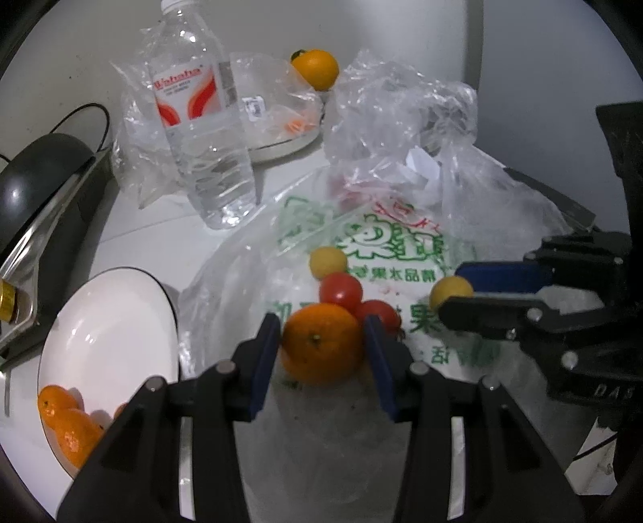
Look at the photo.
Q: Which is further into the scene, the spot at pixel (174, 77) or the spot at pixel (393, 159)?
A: the spot at pixel (393, 159)
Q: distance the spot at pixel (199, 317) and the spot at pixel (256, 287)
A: 2.4 inches
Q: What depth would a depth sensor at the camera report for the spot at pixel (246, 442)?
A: 4.0 inches
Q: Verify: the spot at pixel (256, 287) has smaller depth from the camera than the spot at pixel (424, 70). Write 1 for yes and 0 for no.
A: 1
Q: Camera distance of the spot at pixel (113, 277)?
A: 5.9 inches
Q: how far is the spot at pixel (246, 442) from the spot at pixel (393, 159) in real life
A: 8.7 inches
